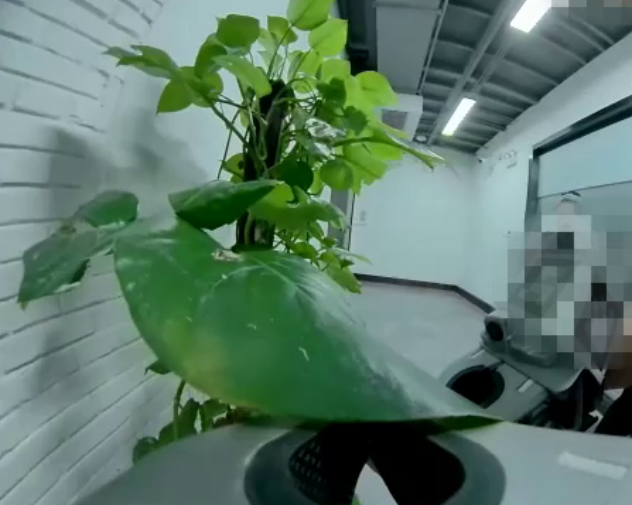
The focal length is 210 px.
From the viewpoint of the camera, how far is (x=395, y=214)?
4016 millimetres

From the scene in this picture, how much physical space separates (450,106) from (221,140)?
356.1 centimetres

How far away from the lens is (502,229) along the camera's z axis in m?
2.496

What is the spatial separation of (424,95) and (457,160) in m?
1.632

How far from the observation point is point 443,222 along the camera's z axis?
12.158 ft

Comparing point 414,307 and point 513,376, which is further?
point 414,307

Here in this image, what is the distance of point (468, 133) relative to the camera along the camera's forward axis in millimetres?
3233

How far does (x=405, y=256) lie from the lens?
394.4 centimetres

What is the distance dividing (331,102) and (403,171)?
4135 mm

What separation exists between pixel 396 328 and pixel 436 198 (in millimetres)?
2908

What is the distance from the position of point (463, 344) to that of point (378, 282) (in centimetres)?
243.2

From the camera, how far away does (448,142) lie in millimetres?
3708

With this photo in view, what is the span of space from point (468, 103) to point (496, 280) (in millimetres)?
2609

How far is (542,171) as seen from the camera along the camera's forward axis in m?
1.772

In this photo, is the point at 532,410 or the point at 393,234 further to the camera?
the point at 393,234

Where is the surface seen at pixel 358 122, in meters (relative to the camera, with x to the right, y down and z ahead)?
(0.079, -0.282, 0.432)

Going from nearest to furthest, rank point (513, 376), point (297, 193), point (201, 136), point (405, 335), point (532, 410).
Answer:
point (532, 410)
point (513, 376)
point (297, 193)
point (201, 136)
point (405, 335)

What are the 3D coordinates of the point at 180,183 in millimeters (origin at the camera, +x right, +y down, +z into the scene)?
(-414, -216, 629)

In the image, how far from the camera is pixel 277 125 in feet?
1.607

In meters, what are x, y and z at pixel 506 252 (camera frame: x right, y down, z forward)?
(2.687, -0.110, 2.314)

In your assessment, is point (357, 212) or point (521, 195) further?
point (357, 212)

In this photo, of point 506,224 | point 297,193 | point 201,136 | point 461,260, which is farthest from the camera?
point 461,260

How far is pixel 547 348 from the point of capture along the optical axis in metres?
0.080
